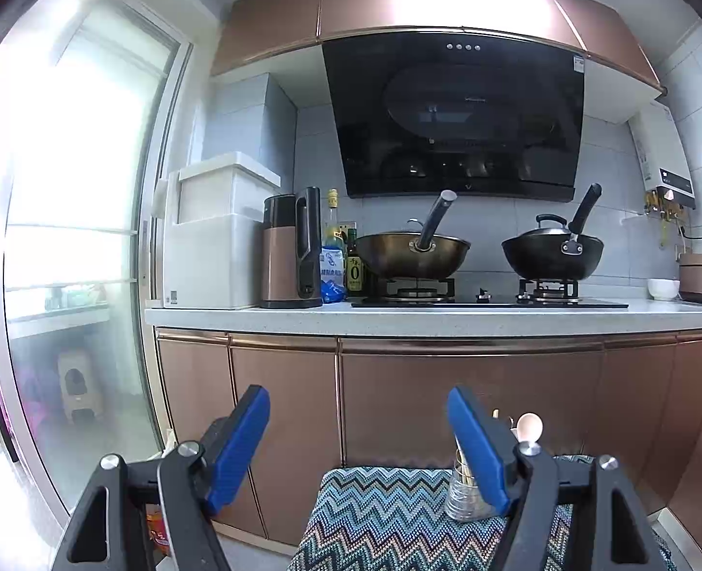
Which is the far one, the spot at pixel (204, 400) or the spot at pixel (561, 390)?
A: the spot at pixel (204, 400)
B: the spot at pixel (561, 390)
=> A
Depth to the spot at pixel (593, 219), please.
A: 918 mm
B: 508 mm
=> A
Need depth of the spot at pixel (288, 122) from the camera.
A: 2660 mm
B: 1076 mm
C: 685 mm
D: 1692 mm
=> B
